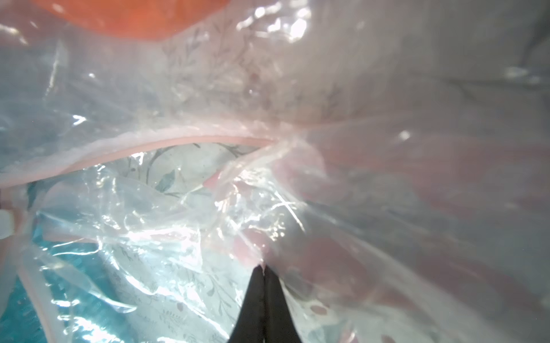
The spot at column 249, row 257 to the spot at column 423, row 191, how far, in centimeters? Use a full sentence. As the crow flies, the spot at column 249, row 257 to the spot at column 423, row 191 is 8.2 cm.
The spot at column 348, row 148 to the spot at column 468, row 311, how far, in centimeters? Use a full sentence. As the crow flies, the spot at column 348, row 148 to the spot at column 468, row 311 is 6.8 cm.
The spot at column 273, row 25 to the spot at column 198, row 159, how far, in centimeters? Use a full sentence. As the crow flies, the spot at column 273, row 25 to the spot at column 198, row 159 is 6.7 cm.
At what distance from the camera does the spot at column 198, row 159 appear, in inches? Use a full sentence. The camera sees the spot at column 198, row 159 at a depth of 4.0 in.
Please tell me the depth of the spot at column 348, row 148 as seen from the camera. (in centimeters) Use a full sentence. From where the picture was taken, the spot at column 348, row 148 is about 6.9 cm away.
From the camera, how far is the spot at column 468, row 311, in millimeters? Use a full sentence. The spot at column 468, row 311 lies at roughly 68 mm from the camera.
